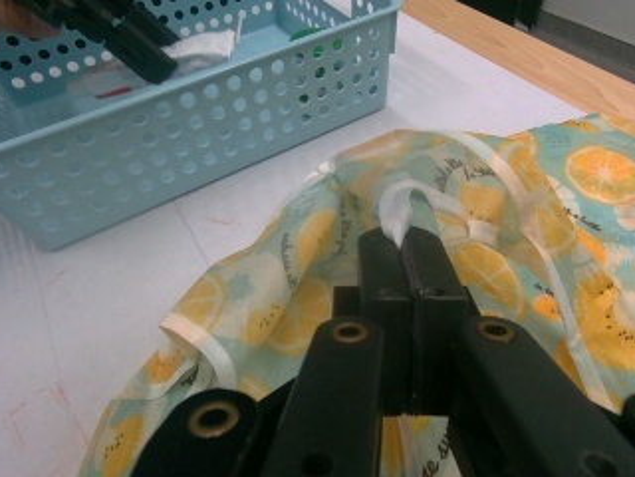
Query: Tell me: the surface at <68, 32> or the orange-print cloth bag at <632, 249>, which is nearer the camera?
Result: orange-print cloth bag at <632, 249>
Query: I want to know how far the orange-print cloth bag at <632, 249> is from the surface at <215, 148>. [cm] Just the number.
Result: 26.2
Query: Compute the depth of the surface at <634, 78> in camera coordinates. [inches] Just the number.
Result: 52.3
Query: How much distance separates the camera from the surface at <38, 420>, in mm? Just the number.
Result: 222
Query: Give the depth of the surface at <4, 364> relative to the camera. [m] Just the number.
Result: 0.244
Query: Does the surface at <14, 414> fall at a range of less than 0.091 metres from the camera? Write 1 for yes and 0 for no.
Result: 0
